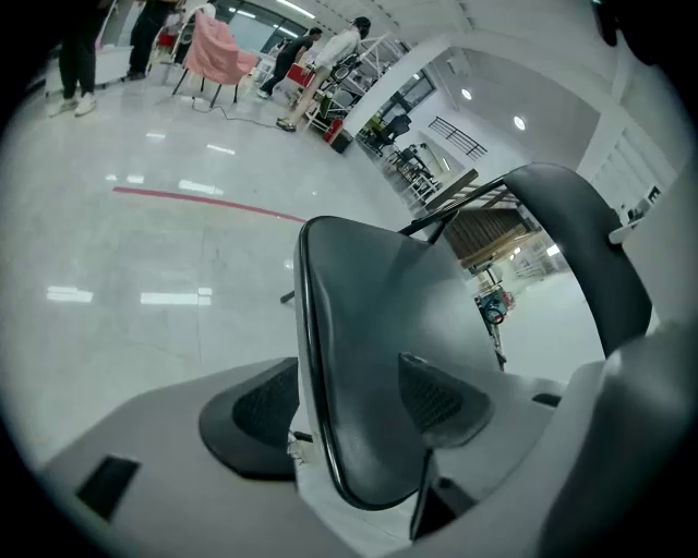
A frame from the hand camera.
camera distance difference pixel (437, 197) vs pixel (304, 162) (cm) ... 172
pixel (437, 197) / pixel (304, 162) distance (cm) ... 287
pixel (272, 308) distance from viewpoint (cm) ... 51
depth to pixel (283, 273) (cm) ... 61
